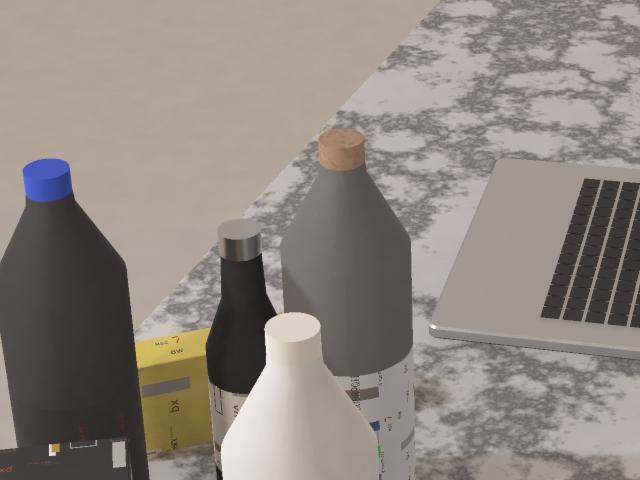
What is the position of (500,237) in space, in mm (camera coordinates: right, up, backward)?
(167, 2, -1646)

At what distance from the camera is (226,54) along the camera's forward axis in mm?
4217

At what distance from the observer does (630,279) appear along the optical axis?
1567 millimetres

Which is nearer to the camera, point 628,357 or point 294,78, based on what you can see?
point 628,357

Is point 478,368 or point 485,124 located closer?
point 478,368

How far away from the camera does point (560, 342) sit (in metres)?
1.488

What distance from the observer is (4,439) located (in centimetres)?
286.8

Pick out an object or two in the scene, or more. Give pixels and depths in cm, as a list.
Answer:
- bottle (357, 293): 116.3 cm

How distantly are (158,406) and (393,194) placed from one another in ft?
1.527

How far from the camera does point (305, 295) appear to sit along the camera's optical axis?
3.853ft

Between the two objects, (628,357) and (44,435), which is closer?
(44,435)

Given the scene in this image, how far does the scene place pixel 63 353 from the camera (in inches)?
45.32

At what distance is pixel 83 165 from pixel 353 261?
263.0cm

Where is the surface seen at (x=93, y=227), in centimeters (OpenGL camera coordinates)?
(-14.7, 0.8, -115.7)

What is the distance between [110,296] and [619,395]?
0.479m

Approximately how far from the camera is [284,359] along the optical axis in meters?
0.949

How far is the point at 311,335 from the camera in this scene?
3.107 feet

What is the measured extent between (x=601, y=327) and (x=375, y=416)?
354 mm
